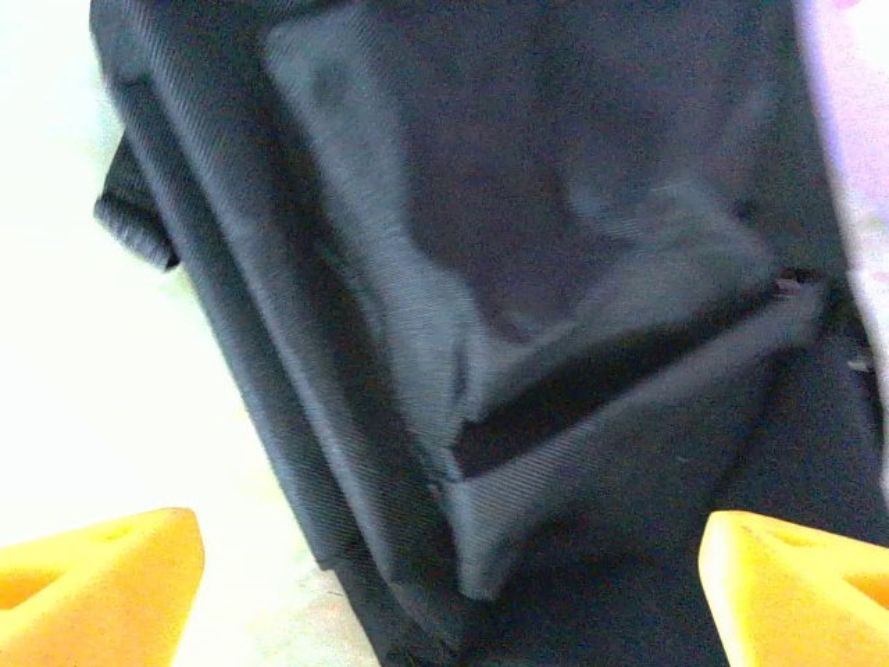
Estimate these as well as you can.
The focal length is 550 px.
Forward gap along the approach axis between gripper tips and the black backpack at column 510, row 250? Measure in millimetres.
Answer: 87 millimeters
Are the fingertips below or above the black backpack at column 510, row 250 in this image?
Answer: Below
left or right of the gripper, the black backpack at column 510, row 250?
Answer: Right
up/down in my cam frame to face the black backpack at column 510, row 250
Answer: Up
